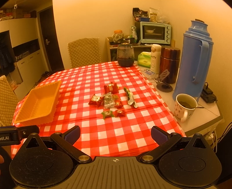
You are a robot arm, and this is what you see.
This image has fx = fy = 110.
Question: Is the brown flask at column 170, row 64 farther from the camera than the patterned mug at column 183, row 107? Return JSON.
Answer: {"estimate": true}

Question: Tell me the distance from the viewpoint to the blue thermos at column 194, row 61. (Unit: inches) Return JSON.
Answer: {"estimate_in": 11.2}

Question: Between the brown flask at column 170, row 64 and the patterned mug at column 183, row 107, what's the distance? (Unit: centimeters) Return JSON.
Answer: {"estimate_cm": 29.0}

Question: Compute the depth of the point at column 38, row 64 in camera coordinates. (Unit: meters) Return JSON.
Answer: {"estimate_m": 2.426}

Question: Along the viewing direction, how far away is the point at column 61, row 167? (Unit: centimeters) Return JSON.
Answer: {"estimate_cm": 4.5}

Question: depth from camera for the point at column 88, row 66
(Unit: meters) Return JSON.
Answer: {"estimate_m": 0.855}

